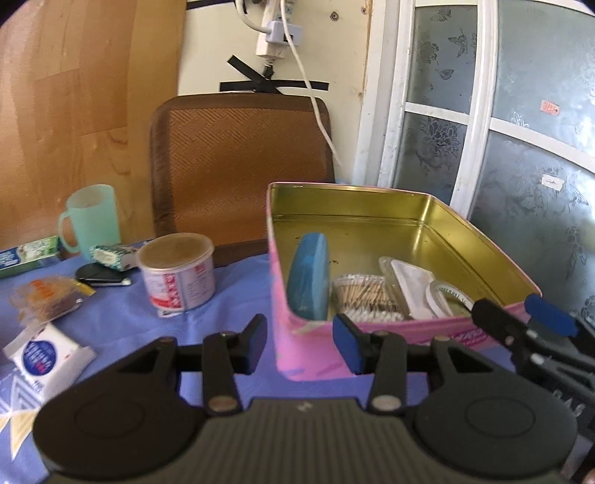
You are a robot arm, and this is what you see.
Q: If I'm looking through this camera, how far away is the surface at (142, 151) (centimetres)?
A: 39.6 cm
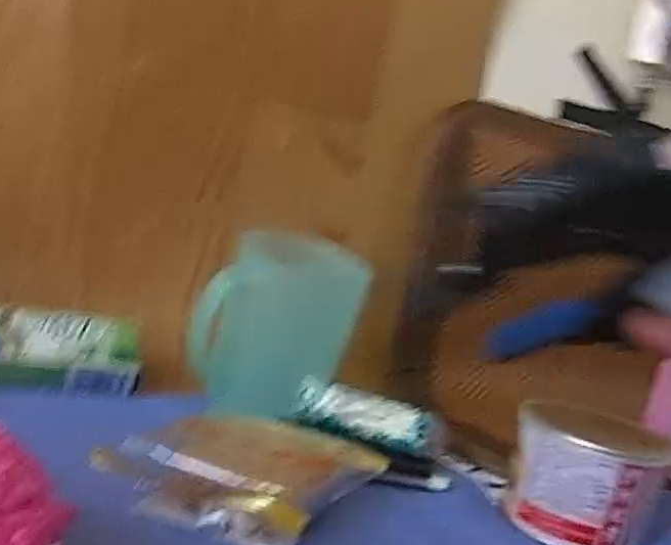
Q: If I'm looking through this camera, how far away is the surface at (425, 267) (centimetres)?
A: 55.7 cm
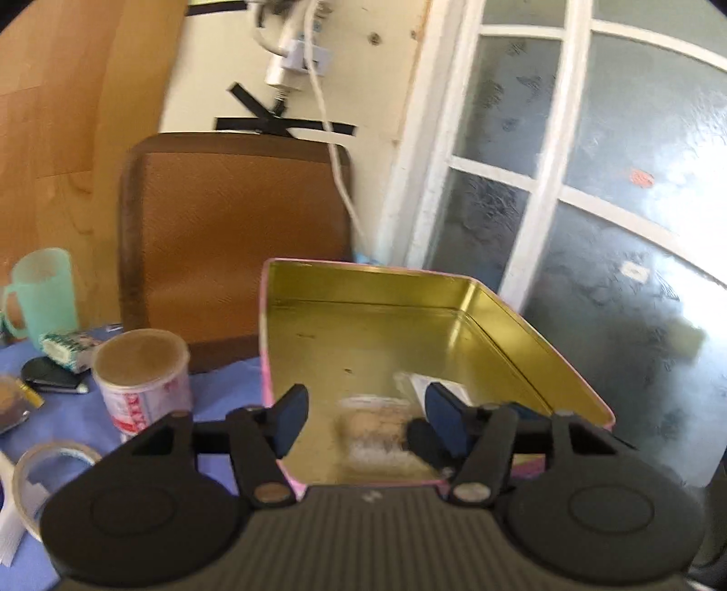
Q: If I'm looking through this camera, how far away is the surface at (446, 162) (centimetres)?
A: 56.7 cm
